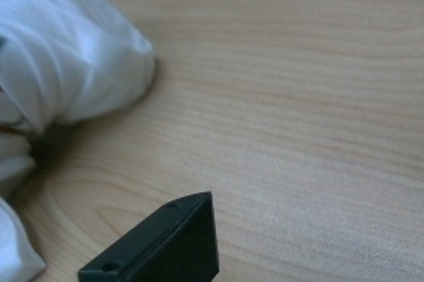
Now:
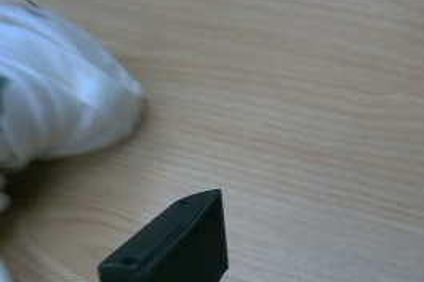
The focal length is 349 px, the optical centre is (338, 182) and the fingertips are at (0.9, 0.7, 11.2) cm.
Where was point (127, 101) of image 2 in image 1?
[129, 59]
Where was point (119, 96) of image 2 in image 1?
[118, 53]
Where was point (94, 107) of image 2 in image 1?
[94, 66]
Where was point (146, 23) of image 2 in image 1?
out of view
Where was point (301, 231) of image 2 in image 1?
[294, 190]
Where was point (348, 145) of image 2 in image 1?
[358, 91]
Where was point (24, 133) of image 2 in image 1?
[29, 95]
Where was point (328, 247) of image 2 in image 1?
[322, 208]
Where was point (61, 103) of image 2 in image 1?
[60, 62]
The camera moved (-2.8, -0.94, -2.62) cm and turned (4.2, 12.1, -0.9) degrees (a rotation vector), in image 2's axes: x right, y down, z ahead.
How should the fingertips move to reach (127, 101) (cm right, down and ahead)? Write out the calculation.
Match in image 1: (129, 59)
Lens distortion: small
With the camera's turn undone = (129, 59) rotated by (-4.2, -12.1, 0.9) degrees = (22, 65)
Shift in x = 22 - 127 = -105 px
Pixels from centre = 22 - 338 = -316 px
Depth = (focal length · move right - pixels from centre · move ahead) / shift = (349 · (-2.8) - (-316) · (-2.62)) / (-105) = (-977.2 - 827.92) / (-105) = -1805.12 / (-105) = 17.2 cm
Right of the camera ≈ -10.6 cm
Down from the camera ≈ -4.0 cm
Offset = (right, down, depth) - fingertips = (-10.6, -4.0, 17.2) - (0.9, 0.7, 11.2) = (-11.5, -4.7, 6.0) cm
Is that point where the fingertips would close? no
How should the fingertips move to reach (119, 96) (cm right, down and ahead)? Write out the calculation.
Match in image 1: (118, 53)
Lens distortion: small
With the camera's turn undone = (118, 53) rotated by (-4.2, -12.1, 0.9) degrees = (8, 57)
Shift in x = 8 - 119 = -111 px
Pixels from centre = 8 - 338 = -330 px
Depth = (focal length · move right - pixels from centre · move ahead) / shift = (349 · (-2.8) - (-330) · (-2.62)) / (-111) = (-977.2 - 864.6) / (-111) = -1841.8 / (-111) = 16.6 cm
Right of the camera = (x - centre x) · depth / focal length = (119 - 338) · 16.6 / 349 = -10.4 cm
Down from the camera = (y - centre y) · depth / focal length = (96 - 182) · 16.6 / 349 = -4.1 cm
Offset = (right, down, depth) - fingertips = (-10.4, -4.1, 16.6) - (0.9, 0.7, 11.2) = (-11.3, -4.8, 5.4) cm
Is that point where the fingertips would close? no
